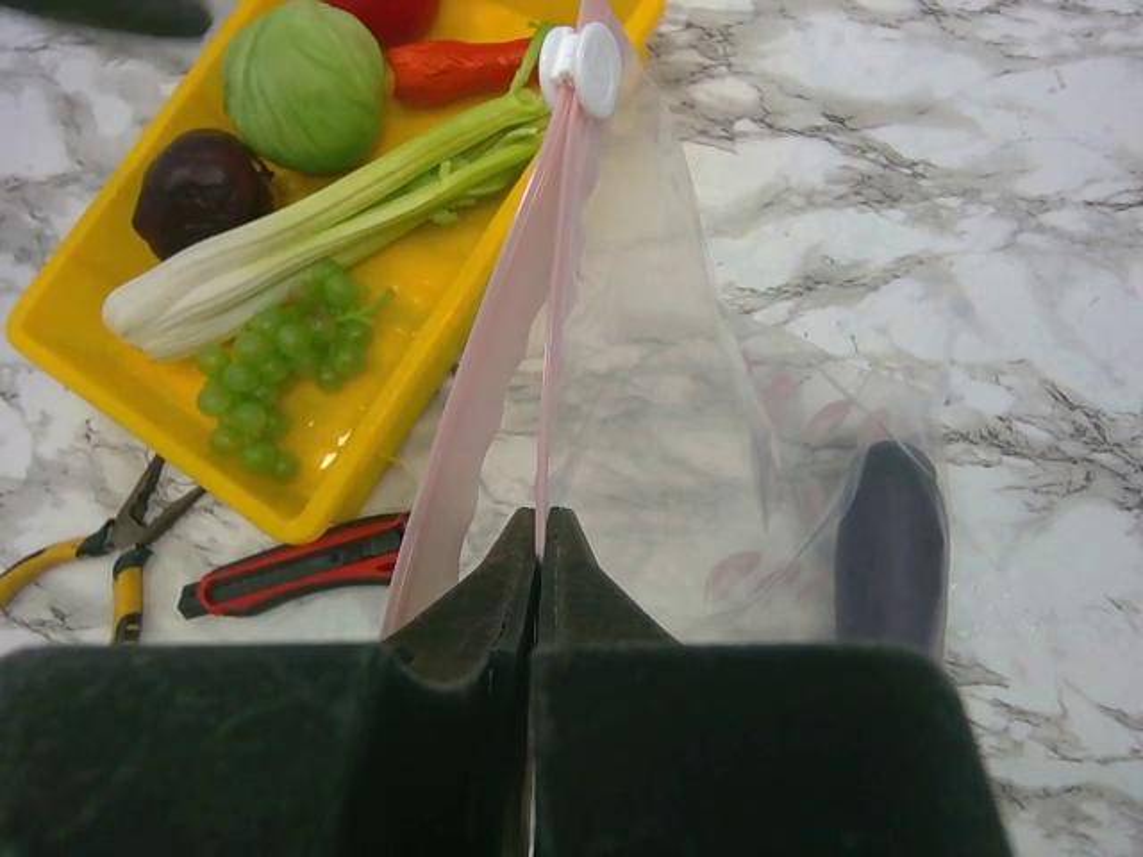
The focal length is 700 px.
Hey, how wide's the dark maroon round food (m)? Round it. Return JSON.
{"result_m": 0.08}
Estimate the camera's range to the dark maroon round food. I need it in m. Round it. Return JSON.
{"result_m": 0.40}
